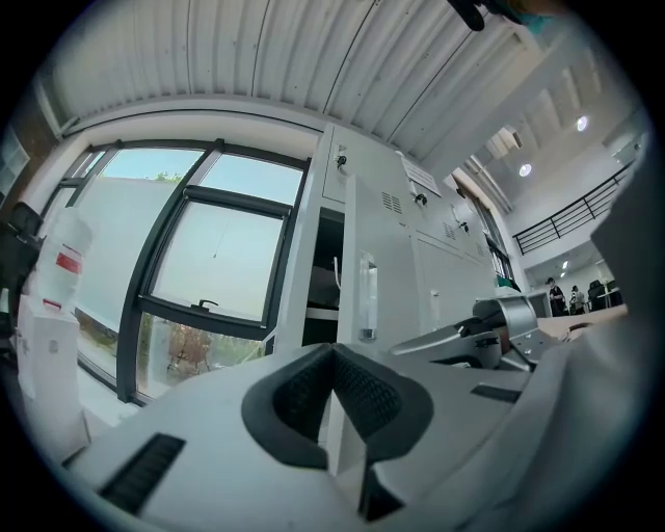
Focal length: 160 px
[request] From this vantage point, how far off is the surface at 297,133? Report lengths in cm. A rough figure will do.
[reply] ~111 cm.
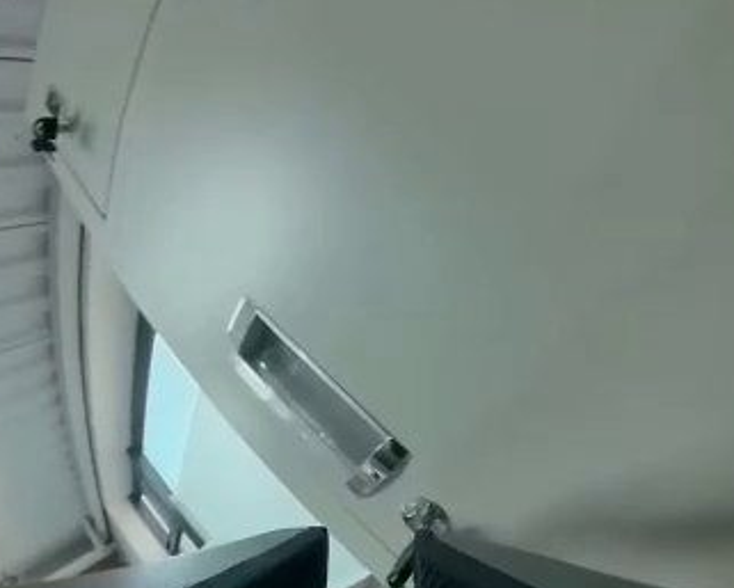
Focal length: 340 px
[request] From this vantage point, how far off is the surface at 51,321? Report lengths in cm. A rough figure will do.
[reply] ~152 cm.
